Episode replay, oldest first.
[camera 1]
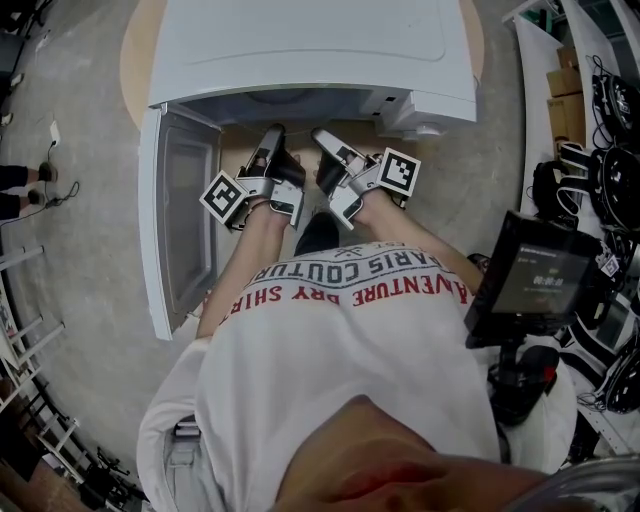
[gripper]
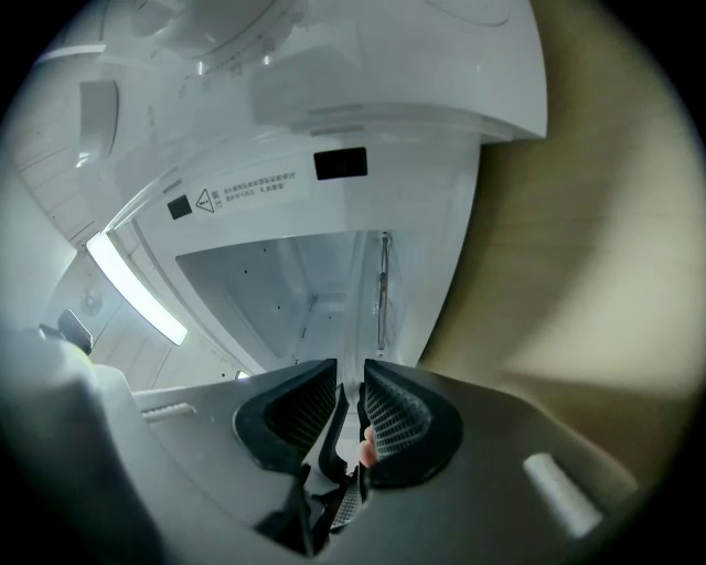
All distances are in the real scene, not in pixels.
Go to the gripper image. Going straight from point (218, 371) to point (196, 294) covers three hundred thirteen centimetres.
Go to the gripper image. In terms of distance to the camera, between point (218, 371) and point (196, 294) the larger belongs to point (218, 371).
